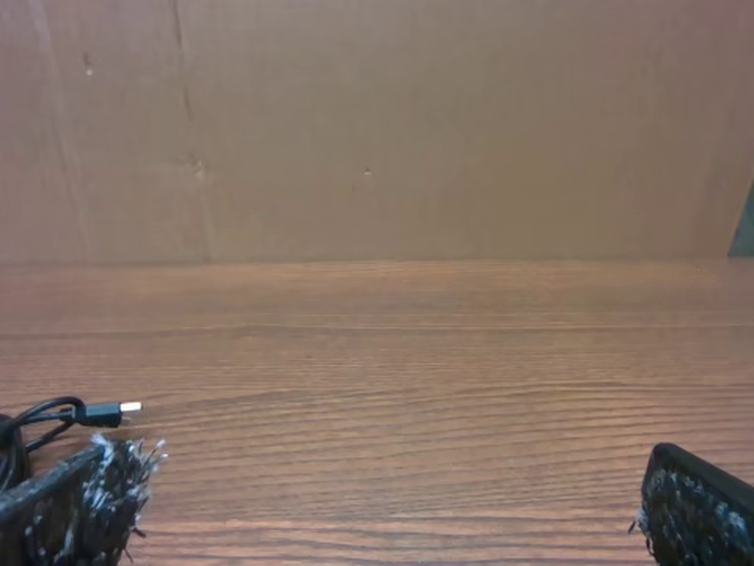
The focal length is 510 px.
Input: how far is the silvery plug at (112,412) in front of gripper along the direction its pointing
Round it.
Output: Roughly 8 in
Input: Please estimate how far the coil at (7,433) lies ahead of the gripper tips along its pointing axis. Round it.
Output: Roughly 7 in
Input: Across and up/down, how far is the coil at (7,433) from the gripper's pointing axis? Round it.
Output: Left by 10 in, down by 6 in
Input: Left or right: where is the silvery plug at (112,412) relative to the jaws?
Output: Left
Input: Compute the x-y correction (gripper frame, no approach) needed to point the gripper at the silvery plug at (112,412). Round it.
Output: Left by 8 in, down by 6 in
